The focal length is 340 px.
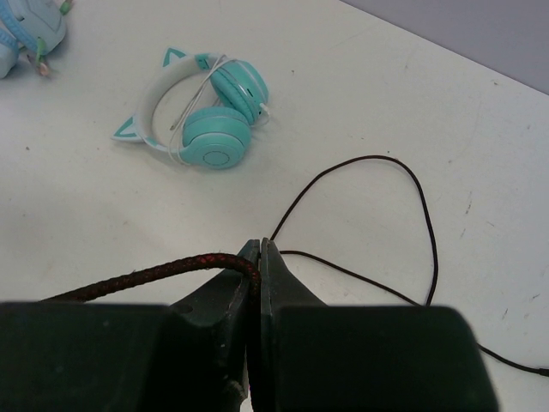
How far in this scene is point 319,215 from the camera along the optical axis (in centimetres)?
44.1

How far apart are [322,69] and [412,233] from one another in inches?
11.11

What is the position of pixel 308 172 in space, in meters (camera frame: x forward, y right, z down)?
(0.461, 0.046, -0.053)

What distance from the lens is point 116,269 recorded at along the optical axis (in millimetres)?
426

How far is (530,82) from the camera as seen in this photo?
0.49 metres

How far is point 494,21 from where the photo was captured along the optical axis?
1.497ft

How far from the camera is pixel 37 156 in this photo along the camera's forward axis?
482mm

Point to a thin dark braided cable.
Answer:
(146, 276)

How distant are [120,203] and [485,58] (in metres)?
0.57

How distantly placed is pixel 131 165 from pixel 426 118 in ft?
1.40

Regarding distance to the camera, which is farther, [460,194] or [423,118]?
[423,118]

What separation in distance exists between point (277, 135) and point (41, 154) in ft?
1.13

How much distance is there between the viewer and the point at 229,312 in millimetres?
73

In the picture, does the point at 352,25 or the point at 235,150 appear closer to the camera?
the point at 235,150

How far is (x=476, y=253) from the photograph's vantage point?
41.8 centimetres

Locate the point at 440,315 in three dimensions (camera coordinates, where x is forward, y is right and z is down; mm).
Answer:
(34, 17, 11)

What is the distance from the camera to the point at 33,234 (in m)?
0.44

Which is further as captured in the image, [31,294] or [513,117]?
[513,117]
